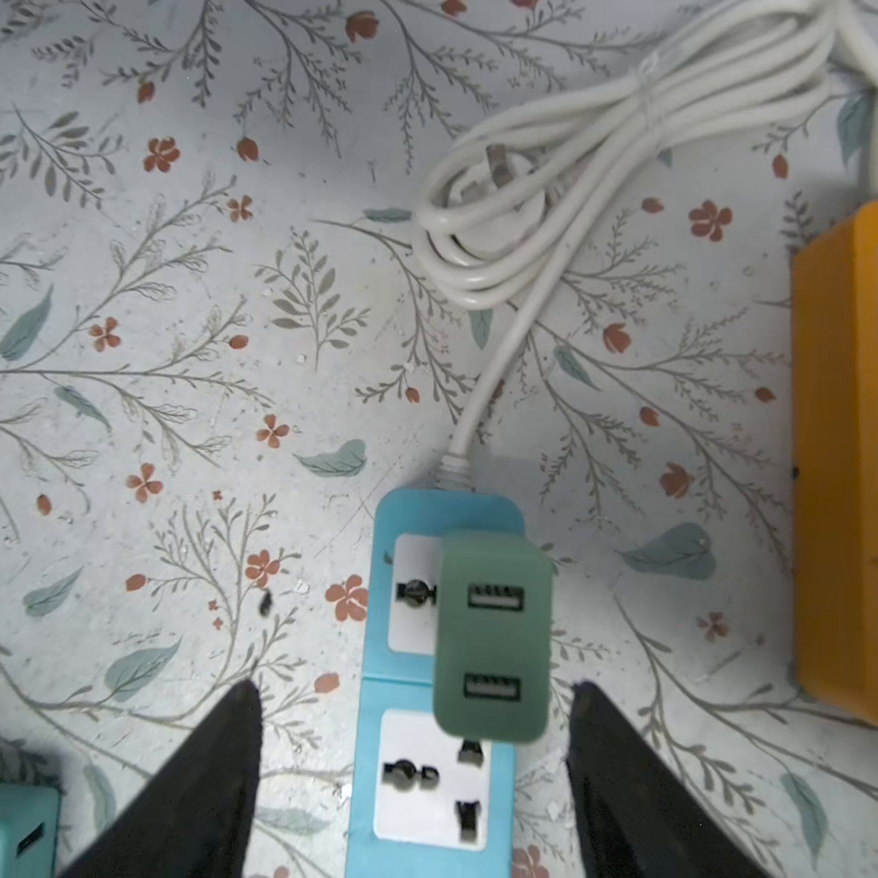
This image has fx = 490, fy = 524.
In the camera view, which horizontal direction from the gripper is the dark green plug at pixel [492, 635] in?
Right
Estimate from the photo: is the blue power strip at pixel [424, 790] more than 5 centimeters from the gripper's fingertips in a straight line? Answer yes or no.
Yes
